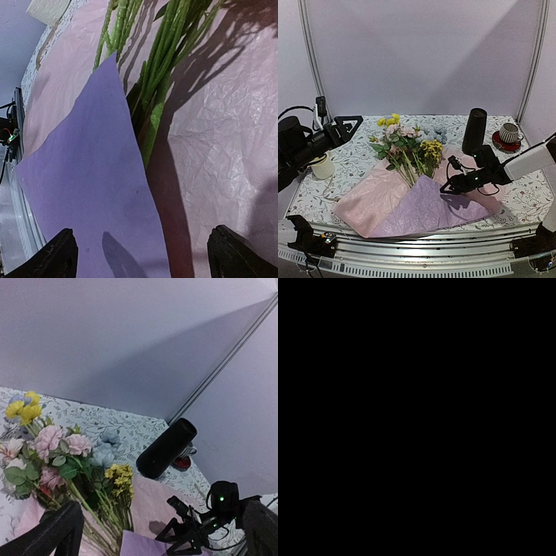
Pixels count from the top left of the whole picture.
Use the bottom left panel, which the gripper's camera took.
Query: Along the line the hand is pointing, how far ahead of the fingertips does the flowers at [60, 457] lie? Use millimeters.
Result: About 212 mm.
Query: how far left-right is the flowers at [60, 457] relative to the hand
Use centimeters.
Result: Left by 20.2 cm.
